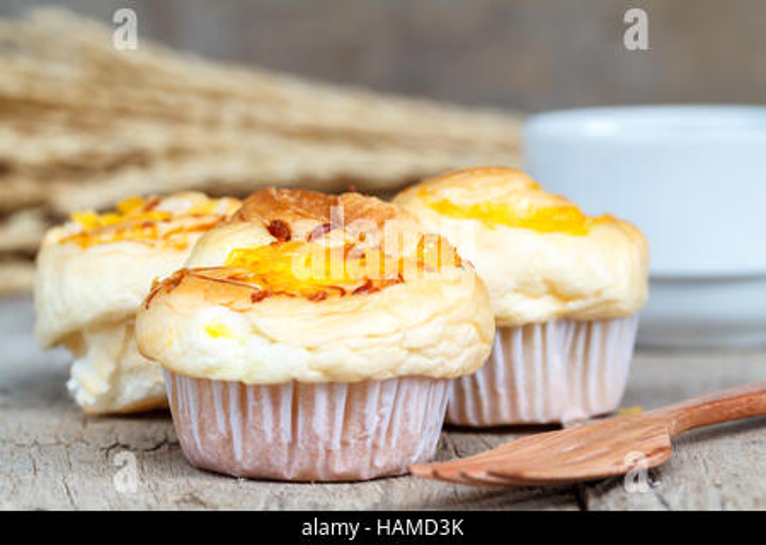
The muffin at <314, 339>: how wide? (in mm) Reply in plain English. Measured across, the muffin at <314, 339> comes to 77mm.
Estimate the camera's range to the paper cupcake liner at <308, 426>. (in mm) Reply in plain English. In this image, the depth of the paper cupcake liner at <308, 426> is roughly 376mm.
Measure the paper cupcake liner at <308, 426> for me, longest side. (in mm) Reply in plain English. The length of the paper cupcake liner at <308, 426> is about 58mm.
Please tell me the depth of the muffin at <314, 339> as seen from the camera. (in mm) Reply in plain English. The camera sees the muffin at <314, 339> at a depth of 366mm.
